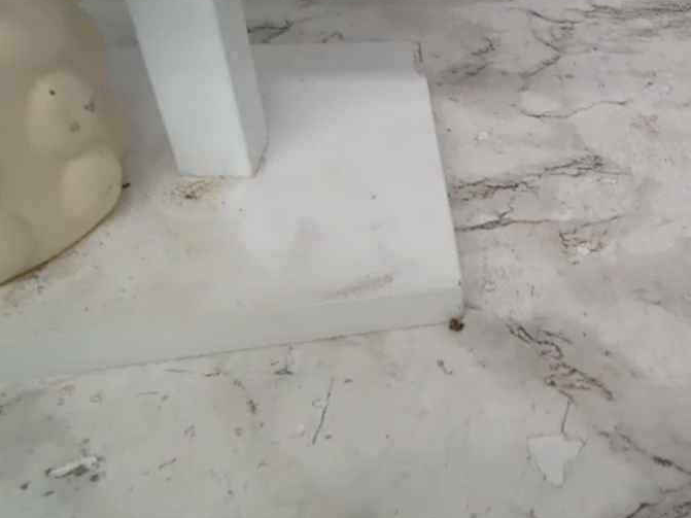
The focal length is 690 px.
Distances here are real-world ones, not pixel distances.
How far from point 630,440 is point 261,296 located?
0.12 metres

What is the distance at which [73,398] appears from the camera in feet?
0.77

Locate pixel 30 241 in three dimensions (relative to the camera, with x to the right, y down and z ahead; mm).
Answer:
(-82, -6, 236)

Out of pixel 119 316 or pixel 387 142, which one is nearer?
pixel 119 316

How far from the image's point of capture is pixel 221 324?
23.0 cm

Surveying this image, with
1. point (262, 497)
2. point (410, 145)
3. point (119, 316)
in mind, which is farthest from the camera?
point (410, 145)

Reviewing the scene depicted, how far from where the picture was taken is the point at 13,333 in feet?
0.76

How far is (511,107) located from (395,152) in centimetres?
7.8

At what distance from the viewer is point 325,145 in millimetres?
276

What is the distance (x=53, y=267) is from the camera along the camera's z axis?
0.25m

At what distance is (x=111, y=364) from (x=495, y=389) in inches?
4.40

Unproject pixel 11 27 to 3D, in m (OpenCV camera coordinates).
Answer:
(-0.076, -0.054, 0.204)

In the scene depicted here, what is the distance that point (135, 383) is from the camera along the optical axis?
235 mm

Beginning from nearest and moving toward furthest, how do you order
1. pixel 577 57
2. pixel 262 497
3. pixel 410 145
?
pixel 262 497 → pixel 410 145 → pixel 577 57

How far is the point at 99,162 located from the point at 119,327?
1.89 inches

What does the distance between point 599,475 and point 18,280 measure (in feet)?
0.58

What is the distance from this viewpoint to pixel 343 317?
229 millimetres

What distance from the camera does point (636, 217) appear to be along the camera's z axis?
10.16 inches

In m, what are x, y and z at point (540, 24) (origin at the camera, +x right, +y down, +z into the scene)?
(0.106, -0.122, 0.367)

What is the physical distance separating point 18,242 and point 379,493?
121 mm

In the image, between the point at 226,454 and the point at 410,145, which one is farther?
the point at 410,145

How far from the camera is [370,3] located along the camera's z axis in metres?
0.39

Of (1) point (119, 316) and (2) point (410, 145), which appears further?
(2) point (410, 145)
